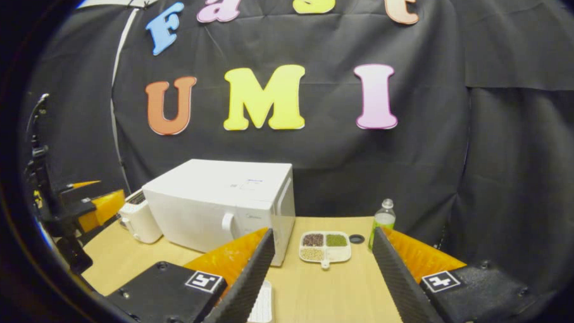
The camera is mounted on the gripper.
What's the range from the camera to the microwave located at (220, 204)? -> ~46.0 cm.
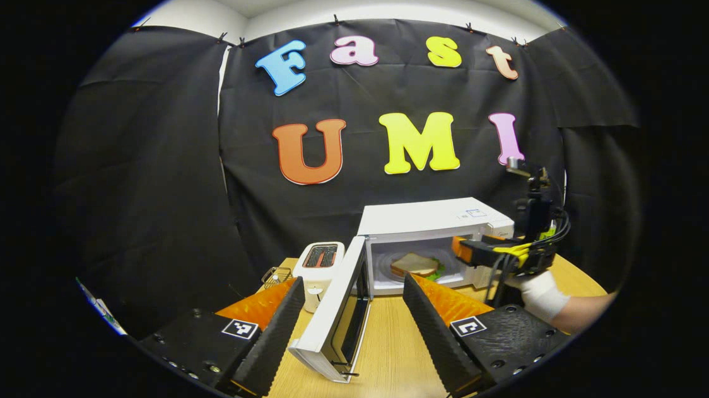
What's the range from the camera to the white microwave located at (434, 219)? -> ~48.4 cm.
